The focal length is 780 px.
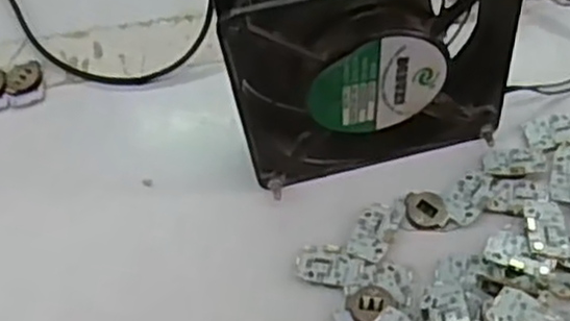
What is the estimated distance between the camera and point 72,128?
0.412 meters

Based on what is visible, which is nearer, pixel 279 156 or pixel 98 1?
pixel 279 156

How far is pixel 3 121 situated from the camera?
1.379ft

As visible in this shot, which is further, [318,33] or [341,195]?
[341,195]

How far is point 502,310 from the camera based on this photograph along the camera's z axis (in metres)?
0.304

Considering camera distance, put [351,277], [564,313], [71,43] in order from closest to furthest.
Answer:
[564,313], [351,277], [71,43]

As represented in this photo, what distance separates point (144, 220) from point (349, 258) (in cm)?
10.1

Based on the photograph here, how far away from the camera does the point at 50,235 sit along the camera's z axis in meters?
0.381

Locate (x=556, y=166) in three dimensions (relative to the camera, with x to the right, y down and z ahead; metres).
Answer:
(0.128, 0.003, 0.360)

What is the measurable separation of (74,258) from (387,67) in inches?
6.67

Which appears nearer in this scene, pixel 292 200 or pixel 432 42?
pixel 432 42

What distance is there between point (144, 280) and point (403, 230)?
118mm

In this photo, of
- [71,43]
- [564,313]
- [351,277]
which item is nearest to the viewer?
[564,313]

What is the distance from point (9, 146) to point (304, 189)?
155mm

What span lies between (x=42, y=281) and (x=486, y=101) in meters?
0.218

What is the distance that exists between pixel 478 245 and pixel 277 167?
9.8cm

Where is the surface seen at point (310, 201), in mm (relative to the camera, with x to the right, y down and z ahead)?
(12, 19, 366)

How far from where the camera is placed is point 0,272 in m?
0.371

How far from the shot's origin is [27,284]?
367mm

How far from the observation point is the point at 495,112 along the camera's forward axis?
361 millimetres

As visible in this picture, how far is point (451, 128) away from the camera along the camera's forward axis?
366 millimetres

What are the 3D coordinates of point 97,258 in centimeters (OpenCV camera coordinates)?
(-8.5, 4.5, 37.1)

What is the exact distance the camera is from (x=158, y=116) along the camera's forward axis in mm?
407
